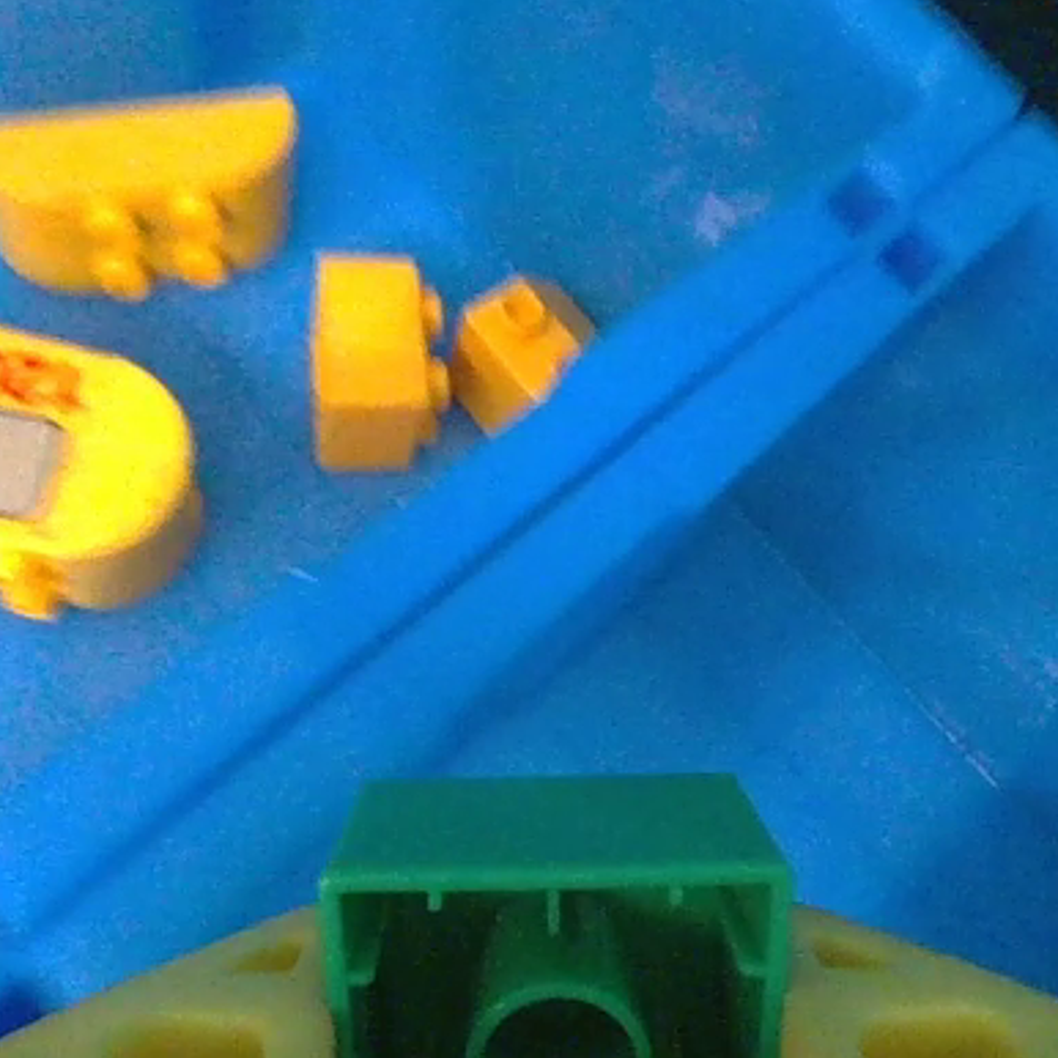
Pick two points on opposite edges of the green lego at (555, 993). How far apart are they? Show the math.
Real size ≈ 3.0 cm
Endpoints: (330, 993), (782, 993)
Size in pixels = 782 - 330 = 452 px
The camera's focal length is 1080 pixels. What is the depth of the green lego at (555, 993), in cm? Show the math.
Distance from the camera = focal length × real size / size in pixels = 1080 × 3.0 / 452 = 7.2 cm
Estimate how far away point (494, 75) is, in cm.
21.4
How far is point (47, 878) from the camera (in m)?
0.092
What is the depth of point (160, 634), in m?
0.208
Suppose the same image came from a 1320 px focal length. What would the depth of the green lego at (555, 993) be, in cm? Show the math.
Distance from the camera = focal length × real size / size in pixels = 1320 × 3.0 / 452 = 8.8 cm
